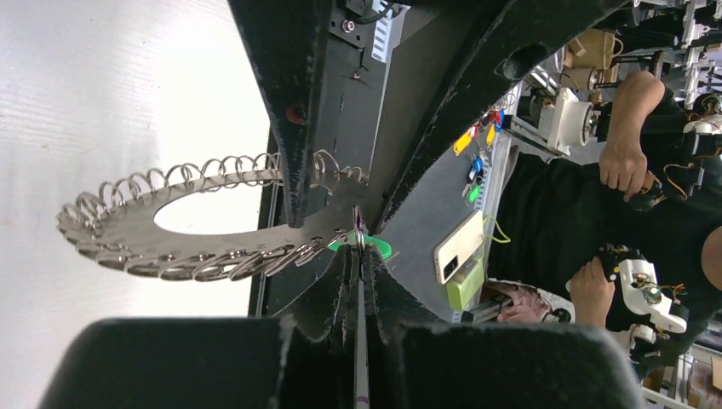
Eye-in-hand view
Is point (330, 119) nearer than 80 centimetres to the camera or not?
yes
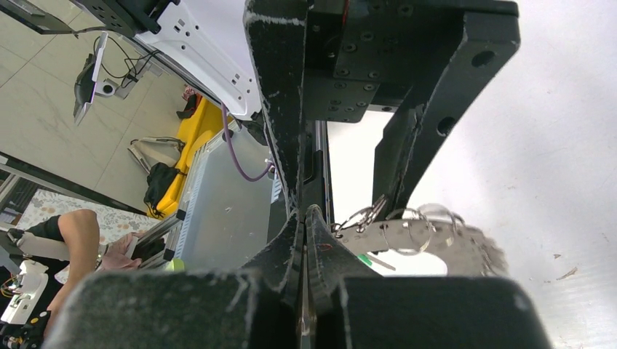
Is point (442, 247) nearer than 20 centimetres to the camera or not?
yes
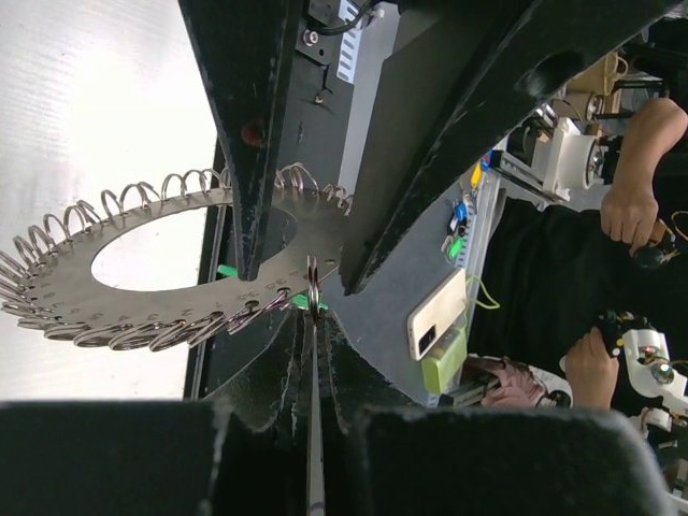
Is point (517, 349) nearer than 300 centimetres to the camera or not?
yes
